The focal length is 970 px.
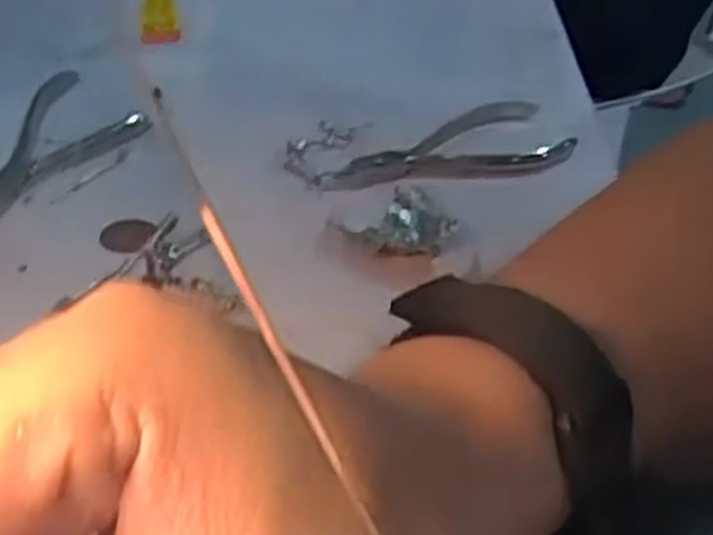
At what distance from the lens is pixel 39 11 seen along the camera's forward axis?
0.595 meters

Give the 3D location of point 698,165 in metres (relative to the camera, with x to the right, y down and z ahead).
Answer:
(0.116, -0.035, 0.321)

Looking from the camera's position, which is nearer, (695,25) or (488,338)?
(488,338)

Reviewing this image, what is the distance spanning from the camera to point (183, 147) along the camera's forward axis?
46.1 centimetres

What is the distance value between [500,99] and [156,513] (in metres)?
0.410

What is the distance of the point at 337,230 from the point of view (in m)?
0.401

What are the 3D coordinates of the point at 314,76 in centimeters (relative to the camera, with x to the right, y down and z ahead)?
(-2.3, -10.2, 51.9)

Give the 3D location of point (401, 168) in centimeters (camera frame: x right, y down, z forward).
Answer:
(2.1, -4.6, 45.0)

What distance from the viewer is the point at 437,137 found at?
1.562 feet

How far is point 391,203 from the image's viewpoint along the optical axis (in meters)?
0.427

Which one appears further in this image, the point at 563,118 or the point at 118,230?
the point at 563,118

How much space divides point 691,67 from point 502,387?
125.0 centimetres

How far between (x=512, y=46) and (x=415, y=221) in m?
0.214

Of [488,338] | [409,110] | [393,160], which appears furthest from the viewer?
[409,110]

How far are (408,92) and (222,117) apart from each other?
0.339ft

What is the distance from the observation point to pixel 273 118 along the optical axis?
1.550 ft

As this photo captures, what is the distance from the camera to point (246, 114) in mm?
477

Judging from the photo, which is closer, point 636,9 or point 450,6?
point 450,6

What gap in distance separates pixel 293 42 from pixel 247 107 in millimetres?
84

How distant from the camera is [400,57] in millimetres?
559

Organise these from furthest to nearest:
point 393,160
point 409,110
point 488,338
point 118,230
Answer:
1. point 409,110
2. point 393,160
3. point 118,230
4. point 488,338

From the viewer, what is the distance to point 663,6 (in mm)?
1334

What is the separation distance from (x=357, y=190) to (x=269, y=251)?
5.2 centimetres
